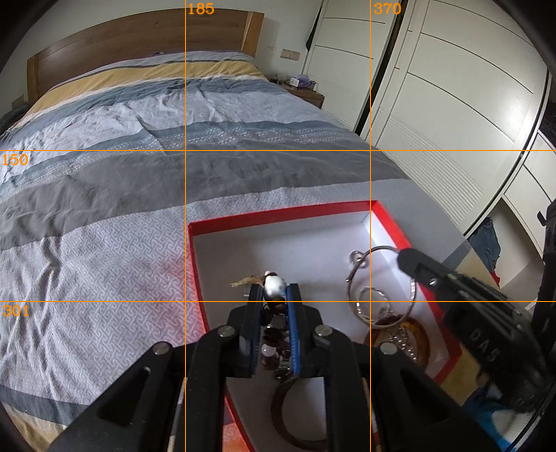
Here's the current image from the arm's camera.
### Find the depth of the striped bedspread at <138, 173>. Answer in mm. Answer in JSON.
{"answer_mm": 237}

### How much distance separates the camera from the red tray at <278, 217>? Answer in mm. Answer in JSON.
{"answer_mm": 189}

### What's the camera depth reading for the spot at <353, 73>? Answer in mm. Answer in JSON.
{"answer_mm": 1056}

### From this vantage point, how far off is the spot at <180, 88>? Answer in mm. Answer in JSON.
{"answer_mm": 588}

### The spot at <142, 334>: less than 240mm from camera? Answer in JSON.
{"answer": true}

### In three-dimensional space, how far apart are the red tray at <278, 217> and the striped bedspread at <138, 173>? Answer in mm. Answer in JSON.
{"answer_mm": 203}

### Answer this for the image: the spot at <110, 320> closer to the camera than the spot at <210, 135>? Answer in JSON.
{"answer": true}

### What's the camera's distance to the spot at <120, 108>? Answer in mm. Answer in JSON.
{"answer_mm": 419}

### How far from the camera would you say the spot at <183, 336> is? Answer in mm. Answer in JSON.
{"answer_mm": 133}

